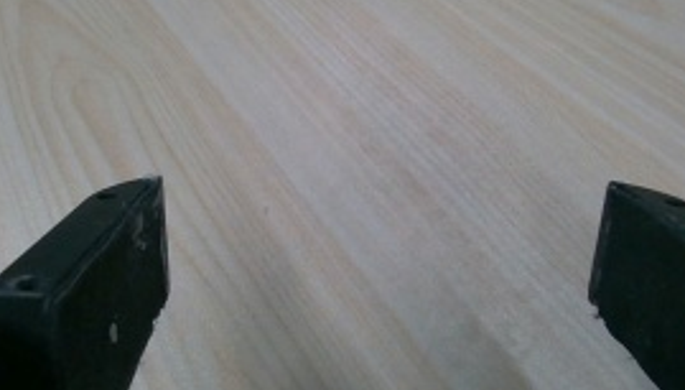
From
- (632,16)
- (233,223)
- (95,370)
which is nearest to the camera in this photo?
(95,370)

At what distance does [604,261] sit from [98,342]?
0.266 feet

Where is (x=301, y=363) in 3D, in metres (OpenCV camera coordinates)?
(-0.010, 0.039, 0.130)

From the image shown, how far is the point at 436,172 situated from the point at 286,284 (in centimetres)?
5.1

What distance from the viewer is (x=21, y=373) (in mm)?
63

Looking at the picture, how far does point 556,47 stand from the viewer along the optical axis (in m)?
0.175

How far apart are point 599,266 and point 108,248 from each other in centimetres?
8.0

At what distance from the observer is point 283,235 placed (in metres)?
0.146

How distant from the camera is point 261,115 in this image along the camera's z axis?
165 millimetres

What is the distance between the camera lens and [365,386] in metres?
0.127

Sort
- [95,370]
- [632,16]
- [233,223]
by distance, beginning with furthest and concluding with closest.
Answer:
[632,16]
[233,223]
[95,370]

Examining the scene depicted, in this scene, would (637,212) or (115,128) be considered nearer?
(637,212)

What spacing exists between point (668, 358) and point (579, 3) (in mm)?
137

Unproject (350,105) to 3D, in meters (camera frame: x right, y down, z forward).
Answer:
(0.002, -0.027, 0.166)

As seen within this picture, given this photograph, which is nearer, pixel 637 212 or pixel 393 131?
pixel 637 212

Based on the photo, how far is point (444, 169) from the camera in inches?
6.07

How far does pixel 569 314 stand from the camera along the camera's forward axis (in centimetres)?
13.4

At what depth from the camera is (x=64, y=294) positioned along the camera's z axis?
63 mm

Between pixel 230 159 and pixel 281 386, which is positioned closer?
pixel 281 386

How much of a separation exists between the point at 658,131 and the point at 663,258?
0.091 meters

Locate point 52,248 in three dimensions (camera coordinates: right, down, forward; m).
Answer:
(-0.037, 0.007, 0.070)

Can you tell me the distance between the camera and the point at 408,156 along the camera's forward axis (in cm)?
15.7

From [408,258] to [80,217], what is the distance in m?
0.084
